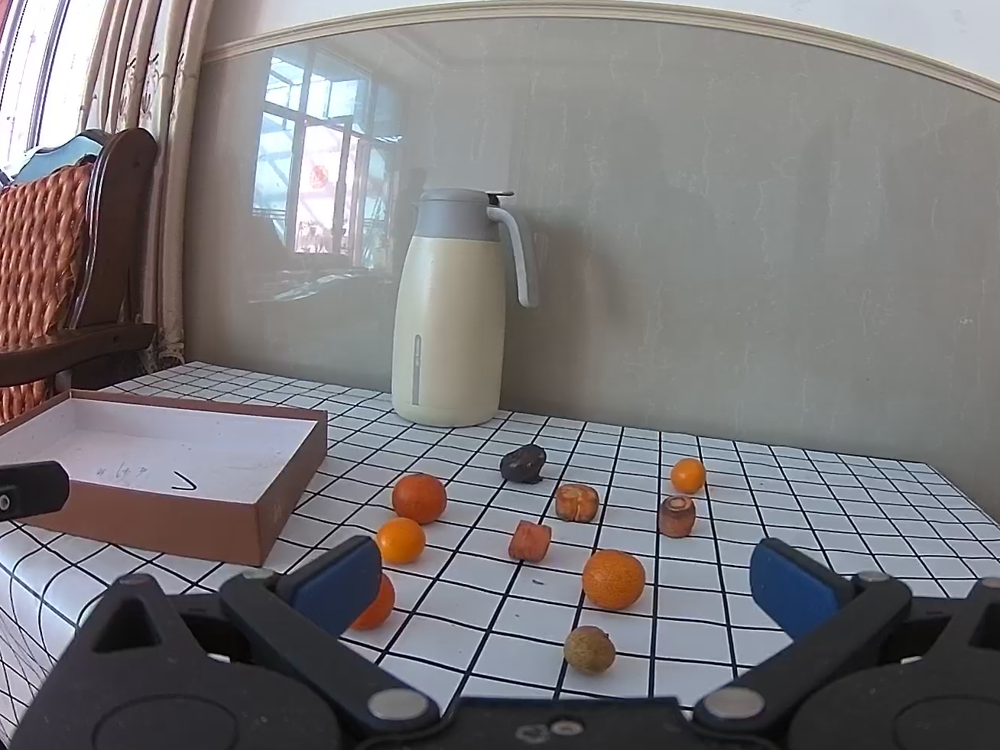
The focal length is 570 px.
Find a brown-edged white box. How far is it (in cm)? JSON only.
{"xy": [171, 475], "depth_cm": 41.5}
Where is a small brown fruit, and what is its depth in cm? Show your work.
Pixel: (588, 648)
Opposite edges: (563, 650), (615, 650)
Span in the image = 615 - 563 = 52 px
Actual span: about 2.6 cm
Distance from the camera = focal length * actual span / span in the image = 570 * 2.6 / 52 = 28.5 cm
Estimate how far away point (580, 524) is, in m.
0.452
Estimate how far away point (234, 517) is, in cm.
31.4
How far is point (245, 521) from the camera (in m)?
0.316
